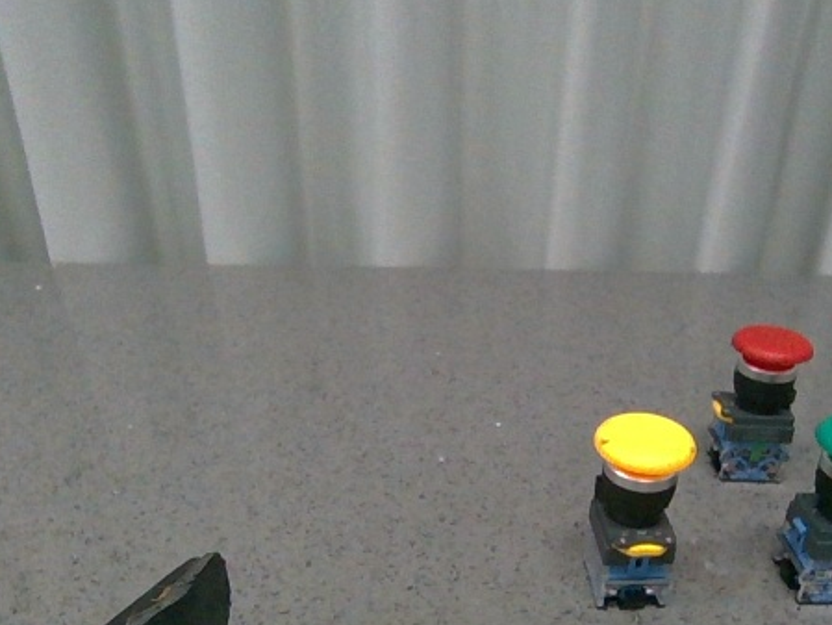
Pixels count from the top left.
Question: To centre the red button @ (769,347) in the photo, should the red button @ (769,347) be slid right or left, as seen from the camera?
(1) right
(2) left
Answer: (2)

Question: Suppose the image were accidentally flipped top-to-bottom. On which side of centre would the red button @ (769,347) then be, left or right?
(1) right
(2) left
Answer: (1)

